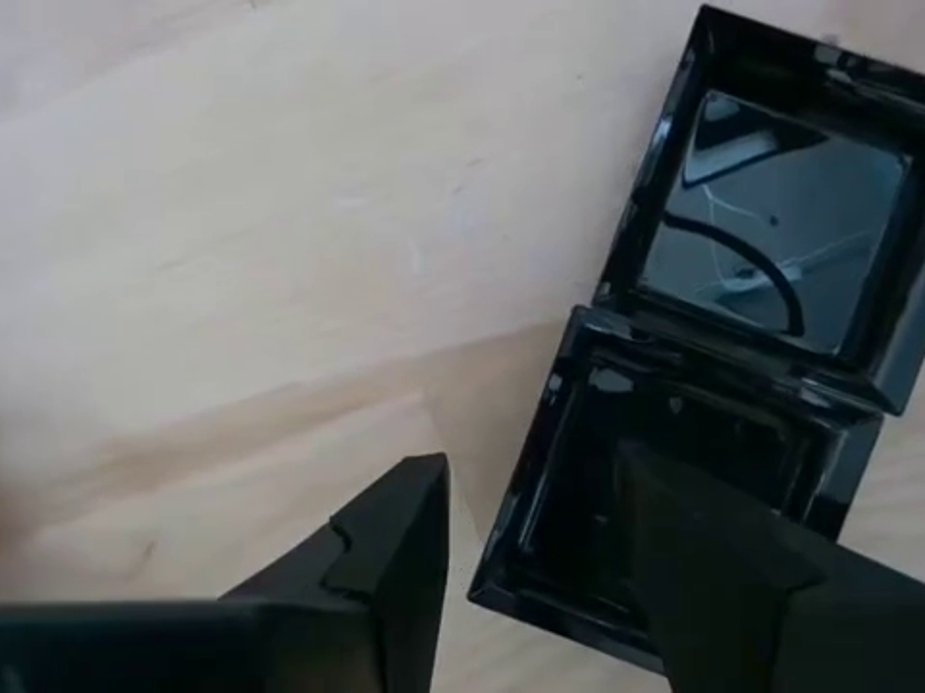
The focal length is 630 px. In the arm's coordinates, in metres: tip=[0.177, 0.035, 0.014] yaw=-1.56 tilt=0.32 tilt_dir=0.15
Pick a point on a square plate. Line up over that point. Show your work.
Square plate: at (588, 462)
Going straight down, the gripper lands at: (521, 442)
Gap right in the picture ≈ 0.015 m
Gap up in the picture ≈ -0.005 m
Picture right, in the arm's axes = (cos(yaw), sin(yaw)) = (cos(-1.56), sin(-1.56)) = (0.011, -1.000)
Picture up, in the arm's axes = (-sin(yaw), cos(yaw)) = (1.000, 0.011)
Move = gap right × picture right + gap up × picture up = 0.015 × (0.011, -1.000) + (-0.005) × (1.000, 0.011) = (-0.005, -0.015) m
New position = tip + move = (0.177, 0.035) + (-0.005, -0.015) = (0.172, 0.020) m
Length of the move = √((-0.005)² + (-0.015)²) = 0.016 m
Lined up before the move (within 0.02 m)? 0.016 < 0.02, so yes
